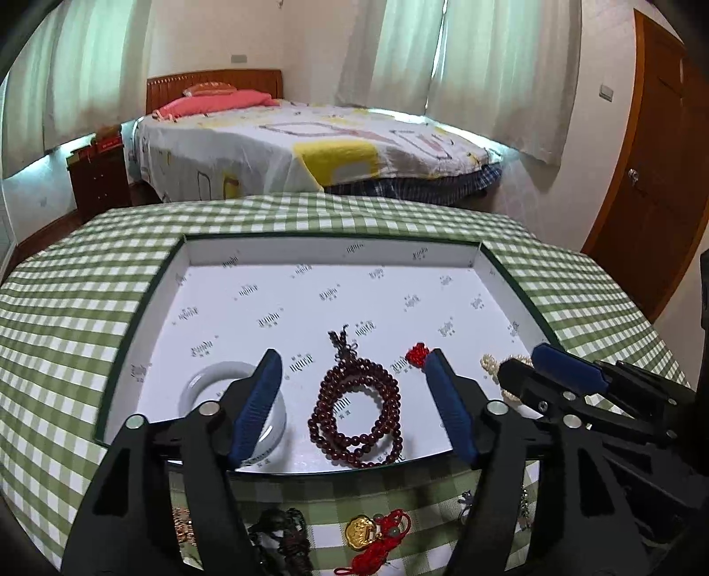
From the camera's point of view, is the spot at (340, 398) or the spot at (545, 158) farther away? The spot at (545, 158)
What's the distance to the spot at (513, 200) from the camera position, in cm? About 142.8 cm
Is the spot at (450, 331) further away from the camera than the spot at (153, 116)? No
